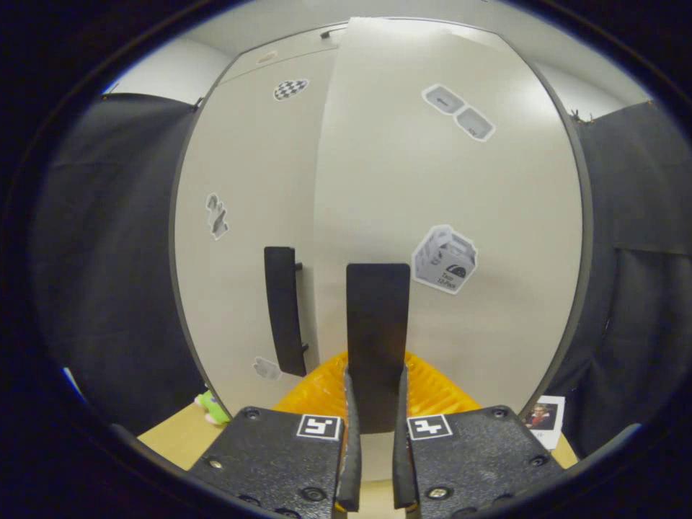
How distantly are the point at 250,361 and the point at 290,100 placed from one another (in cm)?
37.5

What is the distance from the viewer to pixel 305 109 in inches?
8.11

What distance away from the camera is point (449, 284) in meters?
0.144

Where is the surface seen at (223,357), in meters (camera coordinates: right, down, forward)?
(-0.184, 0.158, 0.277)

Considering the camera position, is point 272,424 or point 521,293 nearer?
point 272,424

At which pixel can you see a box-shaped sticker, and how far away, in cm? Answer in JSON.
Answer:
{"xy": [445, 258], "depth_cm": 14.2}

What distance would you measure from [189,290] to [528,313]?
385 mm

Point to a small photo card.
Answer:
(542, 419)

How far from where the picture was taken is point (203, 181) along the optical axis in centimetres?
24.3

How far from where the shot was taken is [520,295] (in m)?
0.133

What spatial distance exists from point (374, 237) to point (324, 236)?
0.034m

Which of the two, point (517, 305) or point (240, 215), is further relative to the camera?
point (240, 215)

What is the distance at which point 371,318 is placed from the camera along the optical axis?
0.118 metres

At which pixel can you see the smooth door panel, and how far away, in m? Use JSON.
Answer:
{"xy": [443, 217], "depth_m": 0.138}

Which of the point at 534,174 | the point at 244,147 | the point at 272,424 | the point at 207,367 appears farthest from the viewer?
the point at 207,367

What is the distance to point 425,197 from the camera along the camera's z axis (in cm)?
13.9

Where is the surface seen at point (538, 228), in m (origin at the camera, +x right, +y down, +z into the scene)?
(0.139, -0.028, 0.124)

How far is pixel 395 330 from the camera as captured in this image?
0.380 feet

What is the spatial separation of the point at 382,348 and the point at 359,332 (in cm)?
1.7

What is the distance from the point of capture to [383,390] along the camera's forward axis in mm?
117
